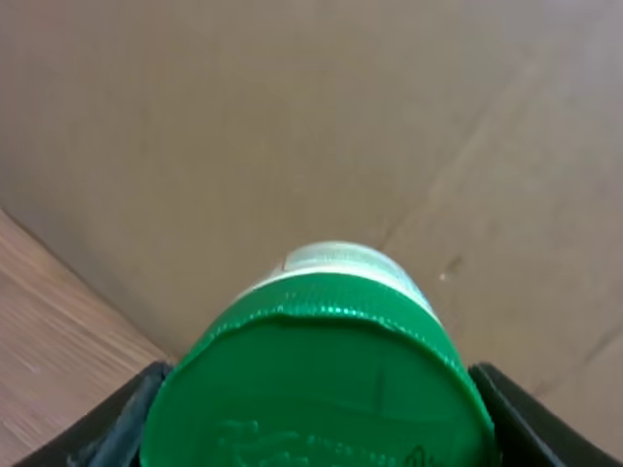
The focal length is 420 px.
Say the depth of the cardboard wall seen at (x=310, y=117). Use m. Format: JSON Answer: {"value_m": 0.287}
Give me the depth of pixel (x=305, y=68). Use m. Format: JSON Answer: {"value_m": 0.279}
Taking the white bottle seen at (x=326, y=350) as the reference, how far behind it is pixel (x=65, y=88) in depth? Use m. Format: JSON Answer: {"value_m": 0.311}
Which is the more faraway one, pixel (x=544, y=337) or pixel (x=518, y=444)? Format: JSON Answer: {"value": "pixel (x=544, y=337)"}
